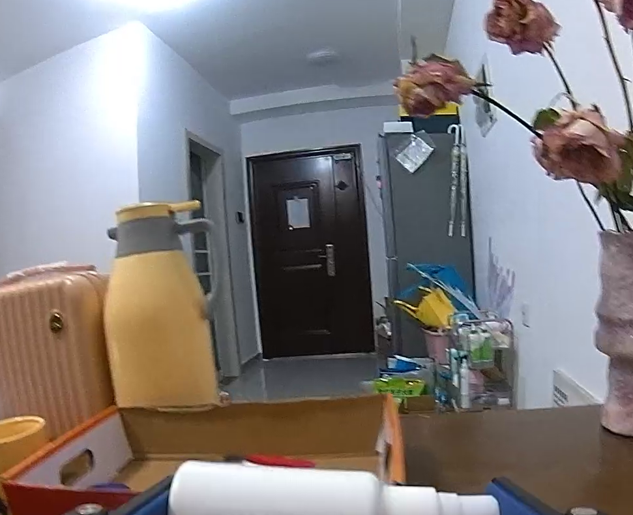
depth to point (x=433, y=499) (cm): 11.1
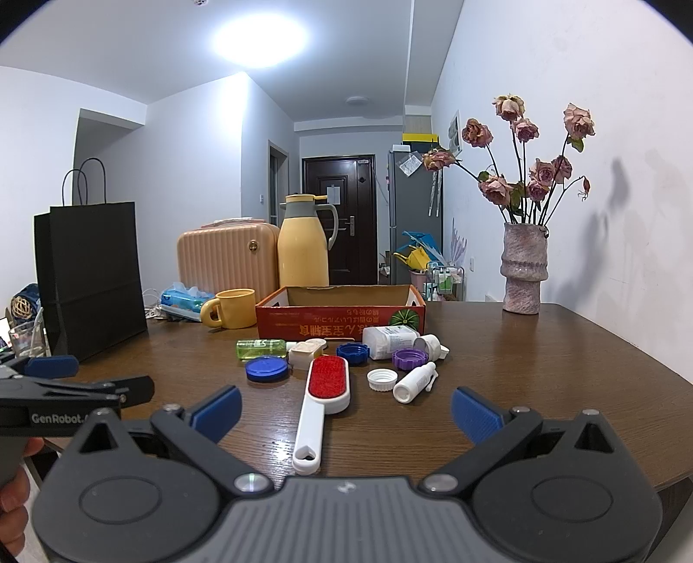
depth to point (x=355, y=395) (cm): 41.7
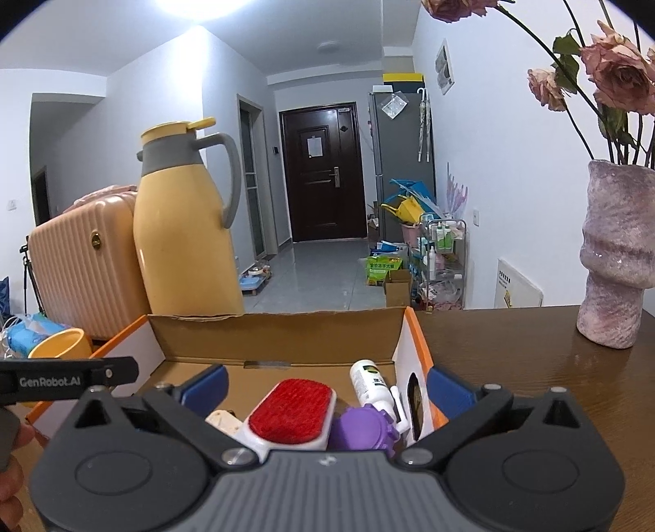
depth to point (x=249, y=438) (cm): 15.9
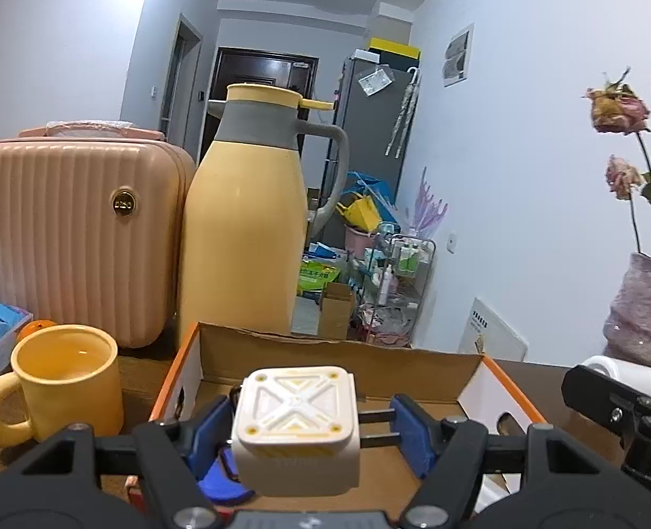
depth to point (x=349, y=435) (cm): 10.9
